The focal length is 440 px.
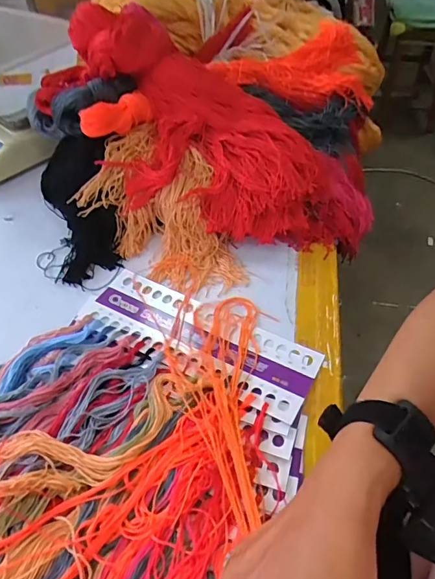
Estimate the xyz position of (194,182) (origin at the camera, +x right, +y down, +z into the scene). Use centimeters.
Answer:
(-2.8, -12.7, 51.7)

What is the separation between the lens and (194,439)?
35.6 centimetres

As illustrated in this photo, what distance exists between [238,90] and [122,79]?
15.1 cm

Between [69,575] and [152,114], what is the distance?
0.50m

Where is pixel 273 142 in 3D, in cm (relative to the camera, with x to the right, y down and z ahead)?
(6.7, -17.4, 51.9)

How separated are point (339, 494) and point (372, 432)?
4.3cm

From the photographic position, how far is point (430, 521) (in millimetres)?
255

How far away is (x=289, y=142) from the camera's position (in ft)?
1.70

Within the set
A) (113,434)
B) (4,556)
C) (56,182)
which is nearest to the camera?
(4,556)

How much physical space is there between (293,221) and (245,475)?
0.29 meters

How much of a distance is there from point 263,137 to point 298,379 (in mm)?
292

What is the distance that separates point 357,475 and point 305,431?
125 millimetres

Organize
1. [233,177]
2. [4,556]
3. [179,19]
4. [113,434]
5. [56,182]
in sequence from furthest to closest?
[179,19] > [56,182] > [233,177] > [113,434] > [4,556]

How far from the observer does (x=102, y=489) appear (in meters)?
0.33

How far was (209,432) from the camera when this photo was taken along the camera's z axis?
0.36 meters

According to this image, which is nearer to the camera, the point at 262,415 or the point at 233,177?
the point at 262,415

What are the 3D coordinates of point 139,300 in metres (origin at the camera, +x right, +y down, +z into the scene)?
(-0.086, 0.012, 0.478)

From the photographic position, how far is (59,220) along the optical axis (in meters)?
0.58

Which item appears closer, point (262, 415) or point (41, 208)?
point (262, 415)

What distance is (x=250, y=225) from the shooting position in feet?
1.63

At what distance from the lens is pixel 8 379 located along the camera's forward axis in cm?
39.9

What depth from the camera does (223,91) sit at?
1.828 feet

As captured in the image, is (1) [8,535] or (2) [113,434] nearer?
(1) [8,535]
